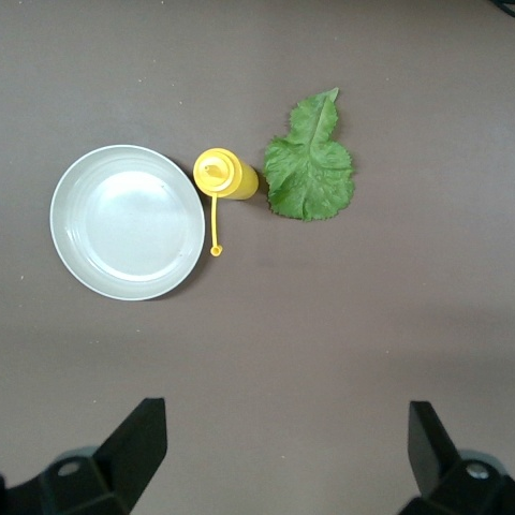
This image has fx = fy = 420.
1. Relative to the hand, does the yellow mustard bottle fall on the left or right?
Left
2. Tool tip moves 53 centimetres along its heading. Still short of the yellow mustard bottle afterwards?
No
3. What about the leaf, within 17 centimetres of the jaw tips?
No
